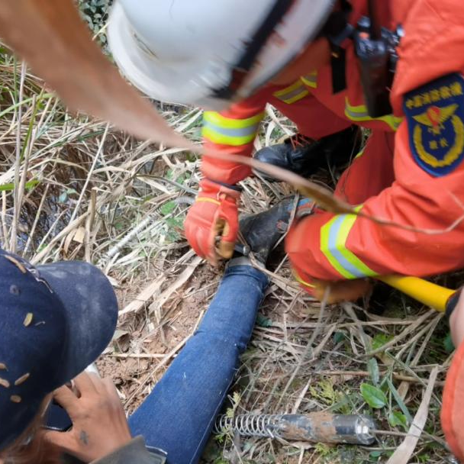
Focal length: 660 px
From where the picture was taken, the blue emblem badge is about 0.690 meters away.
In this image, the depth of the black boot at pixel x=310, y=153 is roughly 1.054 meters.
The camera sees the orange glove at pixel x=213, y=220 at a depth of 0.975 meters.
The picture puts the metal tool at pixel x=451, y=297 at a depth of 0.696 meters.
A string stretched from the orange glove at pixel x=213, y=220 to the blue emblem badge at pixel x=439, y=124 would measure 0.379 meters.
The depth of the point at x=209, y=397 is 0.874 meters.
The point at x=139, y=218 appears at a camera distance of 1.171 meters.
